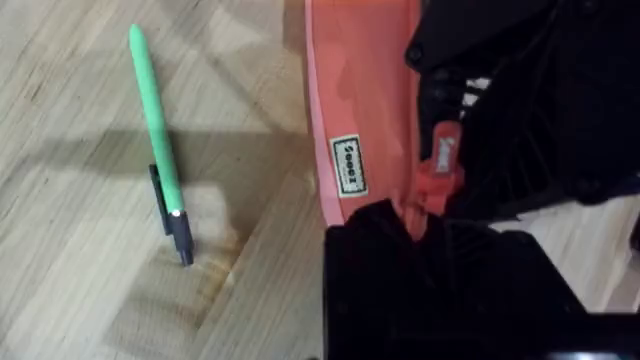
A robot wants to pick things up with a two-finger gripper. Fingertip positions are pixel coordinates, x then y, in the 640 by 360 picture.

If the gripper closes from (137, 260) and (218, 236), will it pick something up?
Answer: No

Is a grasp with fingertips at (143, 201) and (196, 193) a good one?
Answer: Yes

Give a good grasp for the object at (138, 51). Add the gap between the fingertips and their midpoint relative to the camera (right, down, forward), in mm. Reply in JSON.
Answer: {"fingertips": [[123, 193], [207, 179]], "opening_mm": 48, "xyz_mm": [-91, 1, 222]}

